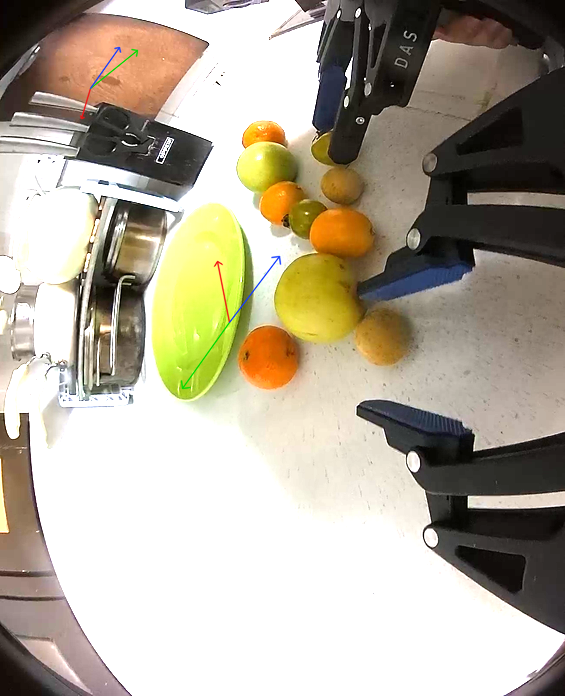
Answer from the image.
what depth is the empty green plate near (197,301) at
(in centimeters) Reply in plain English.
28.1 cm.
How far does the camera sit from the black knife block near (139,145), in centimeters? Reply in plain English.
It's roughly 24.4 cm from the lens.
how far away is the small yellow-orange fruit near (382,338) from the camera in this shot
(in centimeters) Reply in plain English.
It's 12.5 cm away.
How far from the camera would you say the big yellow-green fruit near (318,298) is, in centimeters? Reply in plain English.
The camera is 12.5 cm from the big yellow-green fruit near (318,298).
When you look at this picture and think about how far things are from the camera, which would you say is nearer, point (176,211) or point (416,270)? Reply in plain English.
I'd say point (416,270).
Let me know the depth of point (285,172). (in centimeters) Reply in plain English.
About 17.9 cm.
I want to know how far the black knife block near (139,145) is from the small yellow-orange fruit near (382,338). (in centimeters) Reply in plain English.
~40.3 cm
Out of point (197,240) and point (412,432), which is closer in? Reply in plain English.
Point (412,432), by the look of it.
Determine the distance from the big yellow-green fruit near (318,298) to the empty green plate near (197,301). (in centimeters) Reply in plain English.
About 19.8 cm, straight-line.
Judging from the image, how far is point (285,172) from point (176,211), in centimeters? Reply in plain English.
~23.1 cm
